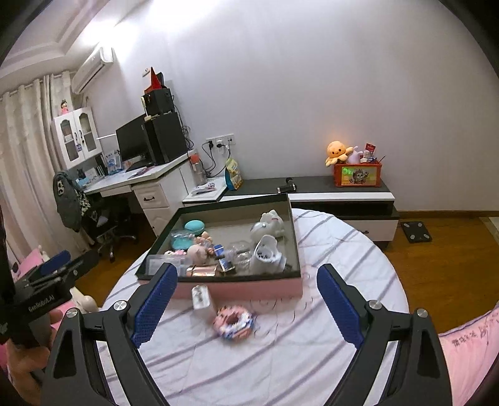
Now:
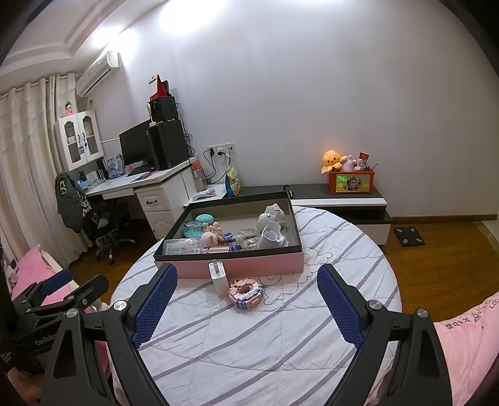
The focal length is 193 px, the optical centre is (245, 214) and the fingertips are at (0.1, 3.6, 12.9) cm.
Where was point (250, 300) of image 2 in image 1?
[238, 334]
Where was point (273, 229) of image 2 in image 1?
[268, 244]
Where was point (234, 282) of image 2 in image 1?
[221, 309]
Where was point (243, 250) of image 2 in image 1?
[232, 269]
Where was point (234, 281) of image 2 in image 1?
[222, 308]
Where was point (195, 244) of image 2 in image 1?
[179, 262]
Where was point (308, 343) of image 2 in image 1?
[300, 388]
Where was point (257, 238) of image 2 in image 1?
[250, 254]
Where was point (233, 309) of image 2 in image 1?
[219, 339]
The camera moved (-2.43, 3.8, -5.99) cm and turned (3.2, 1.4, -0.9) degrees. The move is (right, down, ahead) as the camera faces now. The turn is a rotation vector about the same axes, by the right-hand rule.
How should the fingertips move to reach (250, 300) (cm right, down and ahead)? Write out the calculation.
Match in image 1: (238, 334)
Lens distortion: too large to triangulate
Depth by eye ≈ 26.1 cm
Right of the camera ≈ 0.8 cm
Down from the camera ≈ 12.5 cm
From the fingertips = (right, down, depth) − fingertips = (0.8, 12.5, 26.1) − (0.1, 3.6, 12.9) = (0.7, 8.9, 13.2) cm
Between the fingers? no
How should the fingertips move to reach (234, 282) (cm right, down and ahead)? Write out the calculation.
Match in image 1: (221, 309)
Lens distortion: too large to triangulate
Depth by eye ≈ 30.3 cm
Right of the camera ≈ -1.9 cm
Down from the camera ≈ 11.2 cm
From the fingertips = (right, down, depth) − fingertips = (-1.9, 11.2, 30.3) − (0.1, 3.6, 12.9) = (-2.0, 7.6, 17.4) cm
Between the fingers? no
